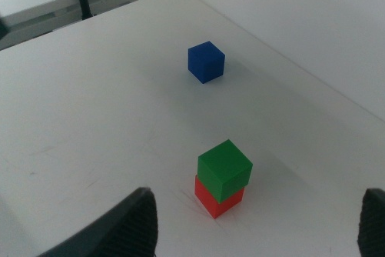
[INFO] L/R of the red cube at (217,209) w.r.t. gripper: Left.
[INFO] side shift to align with the green cube at (224,168): Left: 0.027 meters.
[INFO] the red cube at (217,209) depth value: 0.465 meters.
